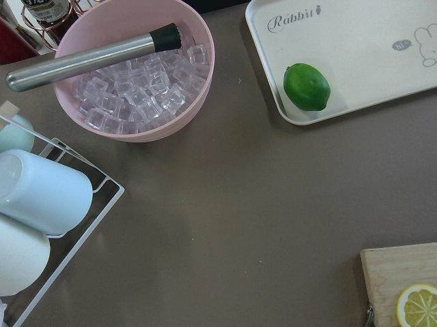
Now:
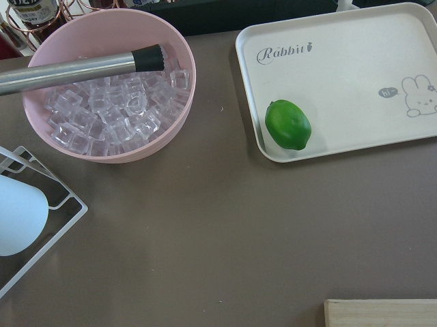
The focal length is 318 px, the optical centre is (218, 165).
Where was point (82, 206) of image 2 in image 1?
[120, 187]
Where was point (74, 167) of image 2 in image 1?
[105, 152]
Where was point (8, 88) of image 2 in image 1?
[40, 80]
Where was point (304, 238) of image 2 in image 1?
[334, 194]
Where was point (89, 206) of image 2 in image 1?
[125, 187]
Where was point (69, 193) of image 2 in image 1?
[105, 176]
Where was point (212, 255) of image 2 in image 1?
[247, 220]
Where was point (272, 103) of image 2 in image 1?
[288, 68]
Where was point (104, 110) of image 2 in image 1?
[129, 92]
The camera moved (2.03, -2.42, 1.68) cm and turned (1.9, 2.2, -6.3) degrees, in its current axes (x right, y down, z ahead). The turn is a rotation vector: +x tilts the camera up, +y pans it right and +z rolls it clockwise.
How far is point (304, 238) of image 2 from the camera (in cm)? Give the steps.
Same point in image 1: (334, 194)
Lens distortion: small
With the camera's turn undone = (334, 194) rotated by (-1.9, -2.2, 6.3) degrees = (316, 216)
Shift in y = 216 - 238 = -22 px
Pixels from centre = 216 - 165 = 51 px
Depth = (focal length * move down - pixels from centre * move ahead) / shift = (318 * (-2.42) - 51 * 1.68) / (-22) = (-769.56 - 85.68) / (-22) = -855.24 / (-22) = 38.9 cm
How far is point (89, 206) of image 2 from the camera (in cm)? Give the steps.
Same point in image 1: (125, 187)
Lens distortion: small
With the camera's turn undone = (125, 187) rotated by (-1.9, -2.2, 6.3) degrees = (109, 187)
Shift in x = 109 - 89 = 20 px
Pixels from centre = 109 - 218 = -109 px
Depth = (focal length * move right - pixels from centre * move ahead) / shift = (318 * 2.03 - (-109) * 1.68) / 20 = (645.54 - (-183.12)) / 20 = 828.66 / 20 = 41.4 cm
